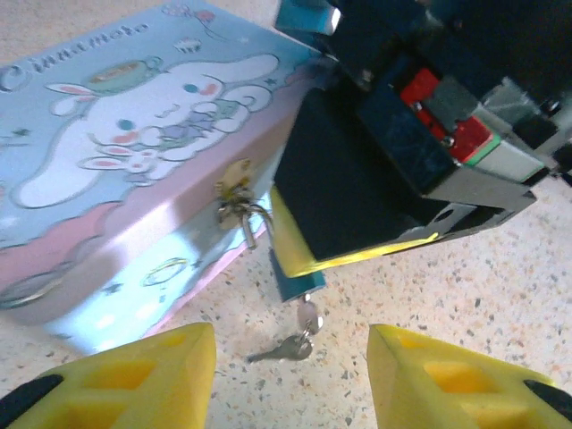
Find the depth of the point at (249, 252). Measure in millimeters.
194 mm

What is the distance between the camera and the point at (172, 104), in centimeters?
14.9 cm

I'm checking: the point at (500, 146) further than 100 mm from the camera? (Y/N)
N

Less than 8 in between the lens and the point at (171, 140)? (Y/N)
Y

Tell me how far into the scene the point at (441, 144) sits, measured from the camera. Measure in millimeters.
64 mm

